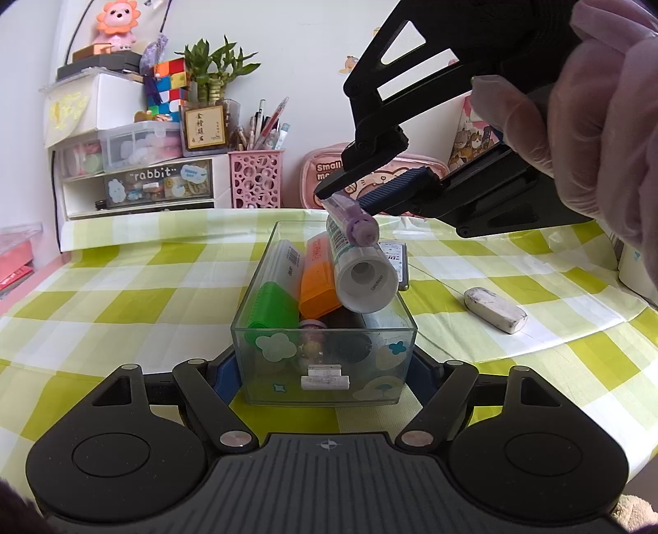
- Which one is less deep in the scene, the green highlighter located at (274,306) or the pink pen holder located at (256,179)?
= green highlighter
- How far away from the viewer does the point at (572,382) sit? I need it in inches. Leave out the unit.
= 5.2
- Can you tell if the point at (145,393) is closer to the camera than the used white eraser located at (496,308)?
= yes
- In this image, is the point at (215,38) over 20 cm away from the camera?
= yes
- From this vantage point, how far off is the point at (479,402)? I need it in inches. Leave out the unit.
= 3.3
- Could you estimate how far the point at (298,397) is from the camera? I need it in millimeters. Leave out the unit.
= 124
